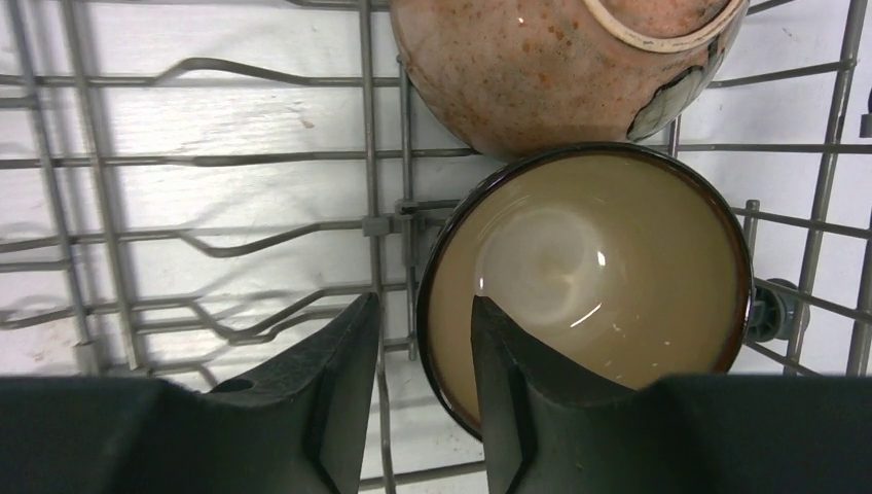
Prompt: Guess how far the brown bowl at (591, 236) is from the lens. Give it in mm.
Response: About 184 mm

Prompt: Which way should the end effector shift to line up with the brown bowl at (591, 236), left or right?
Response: Right

